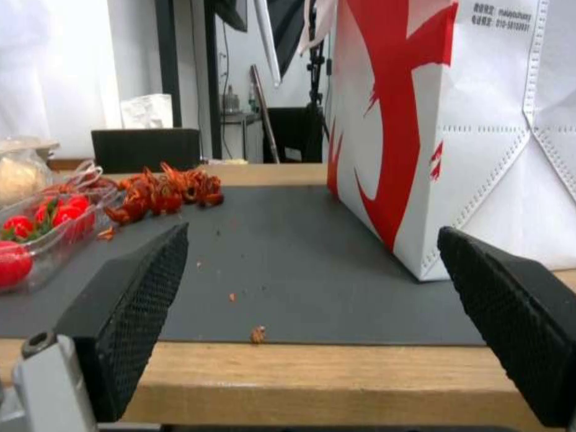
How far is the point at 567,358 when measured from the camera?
6.8cm

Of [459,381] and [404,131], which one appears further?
[404,131]

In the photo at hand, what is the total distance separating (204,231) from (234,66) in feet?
8.29

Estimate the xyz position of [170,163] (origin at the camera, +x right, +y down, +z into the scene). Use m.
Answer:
(-0.280, -0.095, 0.715)

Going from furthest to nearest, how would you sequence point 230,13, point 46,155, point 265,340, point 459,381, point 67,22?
point 230,13 > point 67,22 > point 46,155 > point 265,340 > point 459,381

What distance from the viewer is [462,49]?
217mm

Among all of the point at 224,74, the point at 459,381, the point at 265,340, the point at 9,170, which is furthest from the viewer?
the point at 224,74

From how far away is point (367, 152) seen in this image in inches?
12.85

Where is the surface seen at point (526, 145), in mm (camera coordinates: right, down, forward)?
(194, -43, 242)

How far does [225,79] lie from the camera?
8.404 ft

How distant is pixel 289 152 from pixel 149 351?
265.1 cm

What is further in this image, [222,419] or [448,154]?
[448,154]

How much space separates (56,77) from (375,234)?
2.746 feet

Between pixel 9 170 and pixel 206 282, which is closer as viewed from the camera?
pixel 206 282

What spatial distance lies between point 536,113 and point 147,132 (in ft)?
2.30

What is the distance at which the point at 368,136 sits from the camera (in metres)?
0.32

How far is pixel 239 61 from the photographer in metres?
2.65

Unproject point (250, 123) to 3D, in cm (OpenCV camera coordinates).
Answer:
(-25.5, -48.0, 206.4)

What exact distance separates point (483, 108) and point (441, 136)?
3.8cm

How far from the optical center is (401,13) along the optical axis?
0.834 ft

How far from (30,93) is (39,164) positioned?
1.451 ft

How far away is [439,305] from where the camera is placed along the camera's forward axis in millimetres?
225

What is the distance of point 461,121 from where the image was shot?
22.8 cm
